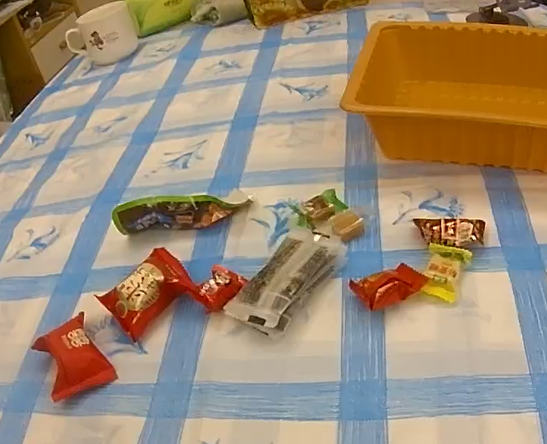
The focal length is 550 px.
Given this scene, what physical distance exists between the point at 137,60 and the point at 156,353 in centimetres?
59.3

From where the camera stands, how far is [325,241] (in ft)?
1.31

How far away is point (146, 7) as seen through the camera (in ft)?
2.94

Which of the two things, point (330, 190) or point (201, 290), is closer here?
point (201, 290)

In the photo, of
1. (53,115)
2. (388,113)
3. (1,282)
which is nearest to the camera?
(388,113)

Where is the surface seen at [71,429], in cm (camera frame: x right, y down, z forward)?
(-13.6, 13.2, 33.7)

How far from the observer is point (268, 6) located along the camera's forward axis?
0.80m

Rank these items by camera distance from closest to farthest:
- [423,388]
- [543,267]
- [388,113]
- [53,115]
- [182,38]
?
[423,388] < [543,267] < [388,113] < [53,115] < [182,38]

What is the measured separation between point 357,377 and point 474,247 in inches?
5.41

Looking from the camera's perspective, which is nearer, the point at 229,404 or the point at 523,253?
the point at 229,404

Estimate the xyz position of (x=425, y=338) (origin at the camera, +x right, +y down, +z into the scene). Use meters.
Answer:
(0.096, 0.072, 0.341)

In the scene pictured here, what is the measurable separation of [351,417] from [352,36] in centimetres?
57.0

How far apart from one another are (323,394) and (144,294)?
0.477ft

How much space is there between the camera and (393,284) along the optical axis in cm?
35.6

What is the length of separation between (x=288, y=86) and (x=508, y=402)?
454 millimetres

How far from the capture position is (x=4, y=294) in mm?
461

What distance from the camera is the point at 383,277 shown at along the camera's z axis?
362 millimetres

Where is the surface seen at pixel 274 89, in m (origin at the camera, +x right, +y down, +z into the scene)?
(0.001, -0.157, 0.648)

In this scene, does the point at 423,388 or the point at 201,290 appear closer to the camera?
the point at 423,388

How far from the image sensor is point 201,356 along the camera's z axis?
0.36 meters

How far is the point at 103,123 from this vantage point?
682 millimetres

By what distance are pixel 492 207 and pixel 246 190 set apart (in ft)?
0.69

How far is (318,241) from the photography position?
39.9cm
